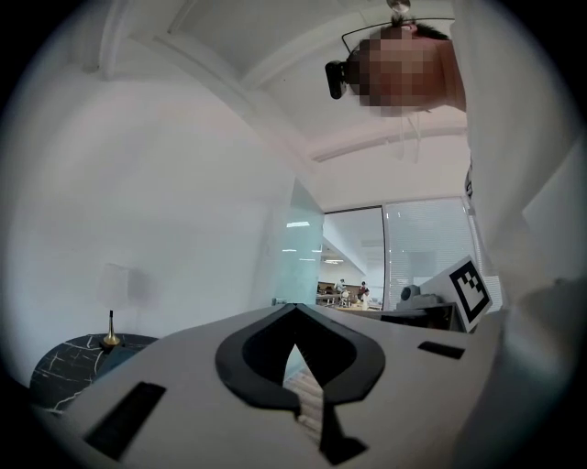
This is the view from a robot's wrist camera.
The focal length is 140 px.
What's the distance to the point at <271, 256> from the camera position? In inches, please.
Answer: 48.6 inches
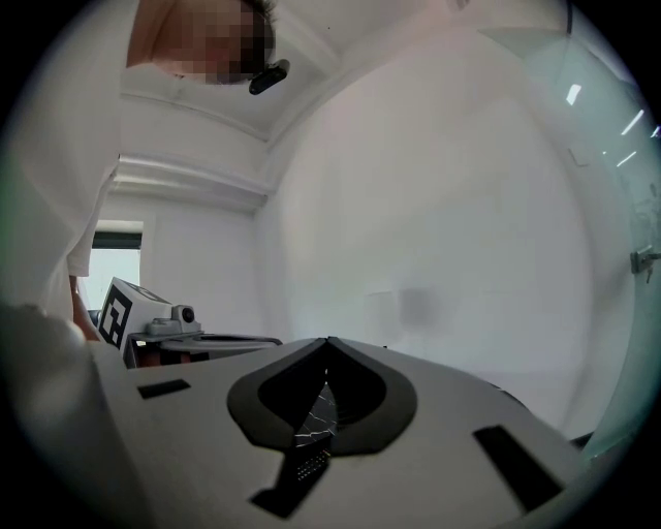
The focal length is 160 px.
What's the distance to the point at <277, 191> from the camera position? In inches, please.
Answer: 52.4 inches
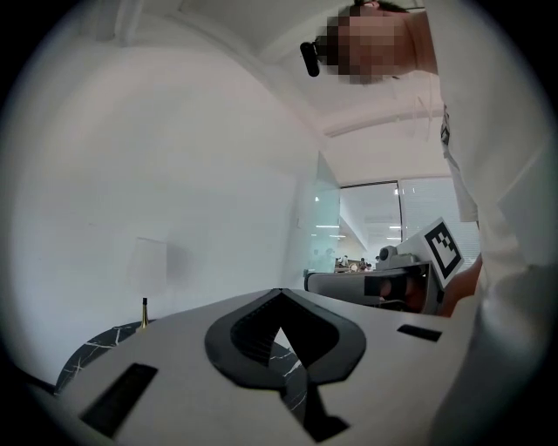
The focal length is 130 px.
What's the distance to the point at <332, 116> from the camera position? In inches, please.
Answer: 65.9 inches
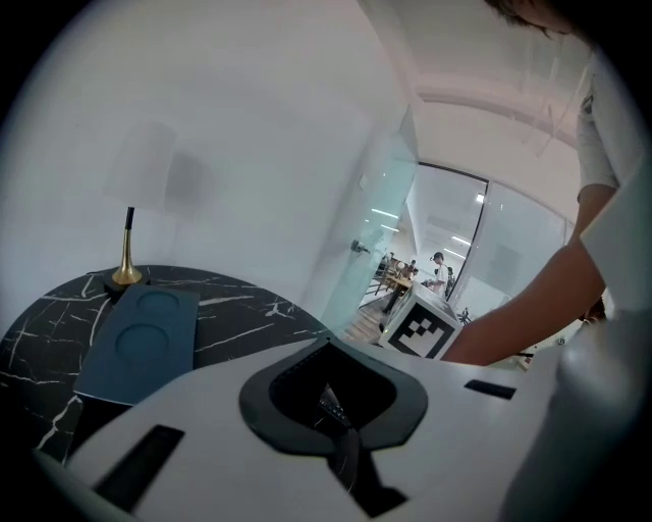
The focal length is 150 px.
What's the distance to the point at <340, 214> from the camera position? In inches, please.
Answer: 37.1 inches
